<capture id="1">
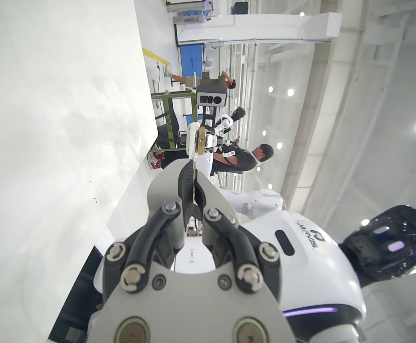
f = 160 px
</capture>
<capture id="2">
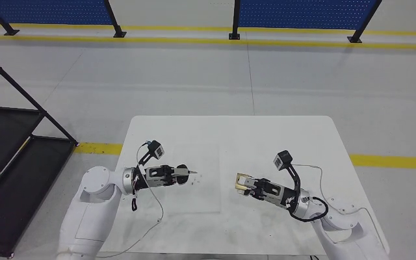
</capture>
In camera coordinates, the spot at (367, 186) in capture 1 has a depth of eight feet.
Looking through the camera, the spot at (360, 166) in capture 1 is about nine feet away.
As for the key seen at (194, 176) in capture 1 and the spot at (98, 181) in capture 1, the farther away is the spot at (98, 181) in capture 1.
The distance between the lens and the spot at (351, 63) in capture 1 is eight feet.
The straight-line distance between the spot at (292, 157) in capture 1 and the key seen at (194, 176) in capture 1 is seventeen feet.
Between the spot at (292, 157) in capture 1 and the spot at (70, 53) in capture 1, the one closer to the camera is the spot at (70, 53) in capture 1.
